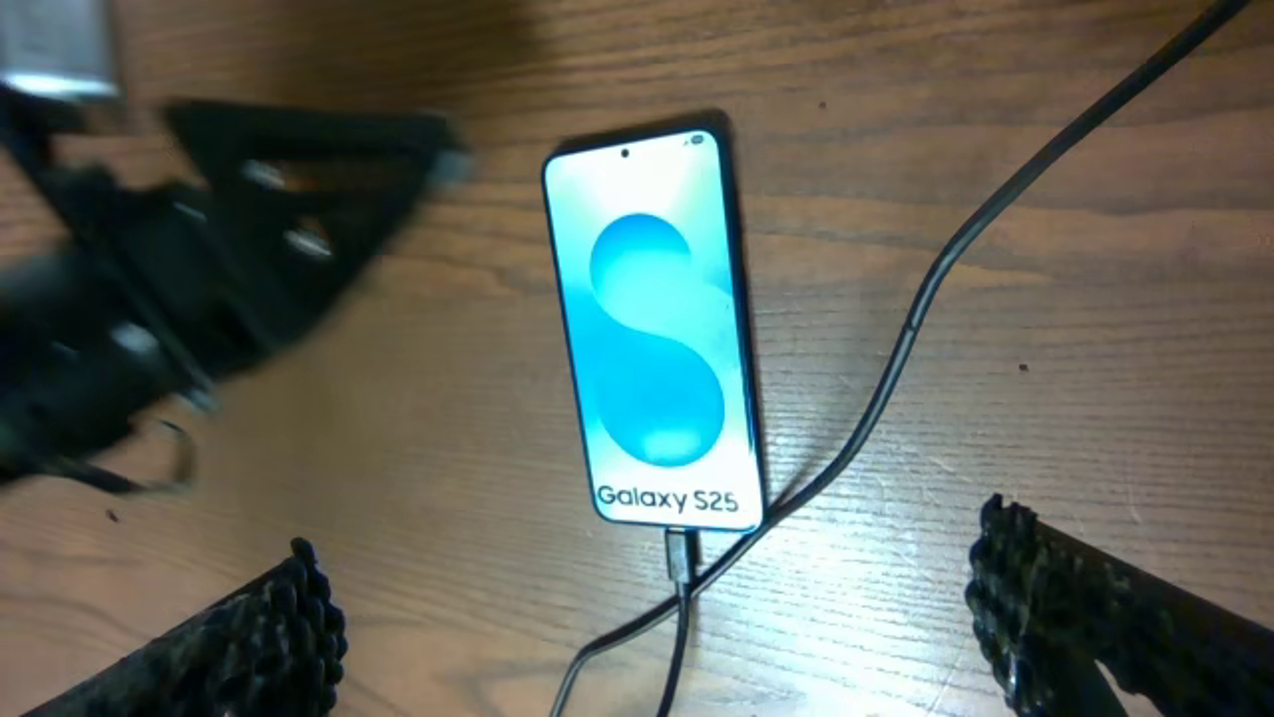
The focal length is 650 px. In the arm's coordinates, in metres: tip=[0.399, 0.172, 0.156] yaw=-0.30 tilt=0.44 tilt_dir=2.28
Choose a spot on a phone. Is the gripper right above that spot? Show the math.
Phone: pixel (639, 182)
Spot straight below the gripper: (795, 369)
Gap right in the image ≈ -0.059 m
Gap up in the image ≈ 0.069 m
Image right, in the arm's axes = (cos(yaw), sin(yaw)) = (cos(-0.30), sin(-0.30)) = (0.955, -0.296)
Image up, in the arm's axes = (-sin(yaw), cos(yaw)) = (0.296, 0.955)
Move = gap right × image right + gap up × image up = -0.059 × (0.955, -0.296) + 0.069 × (0.296, 0.955) = (-0.036, 0.083) m
Target = tip + move = (0.399, 0.172) + (-0.036, 0.083) = (0.363, 0.255) m
Distance to move = √((-0.036)² + 0.083²) = 0.090 m
Lined up (within 0.02 m)? 0.090 ≥ 0.02, so no
